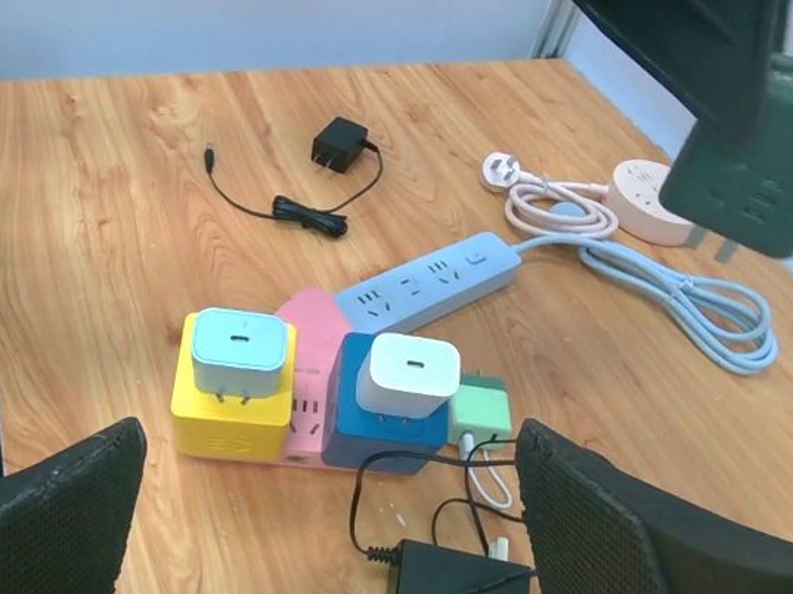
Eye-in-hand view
> If the white charger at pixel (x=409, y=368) were turned to face the yellow cube at pixel (x=223, y=427), would it be facing to the right or left in the photo?
left
> To get closer to the yellow cube at pixel (x=223, y=427), which way should the gripper slide sideways in the camera's view, right or left?
left
